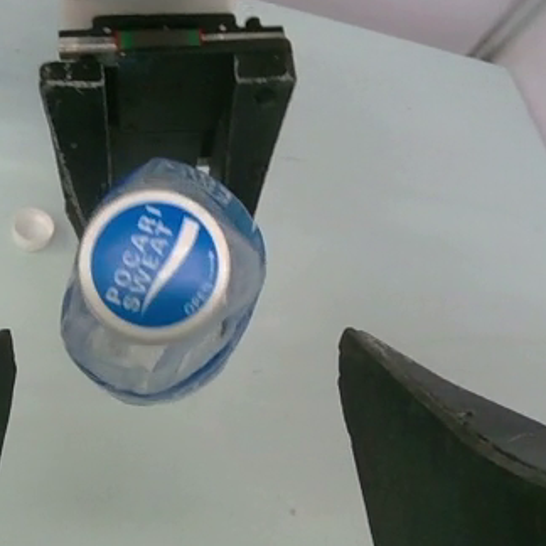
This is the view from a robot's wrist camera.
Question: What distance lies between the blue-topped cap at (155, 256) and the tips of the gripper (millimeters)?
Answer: 32 millimeters.

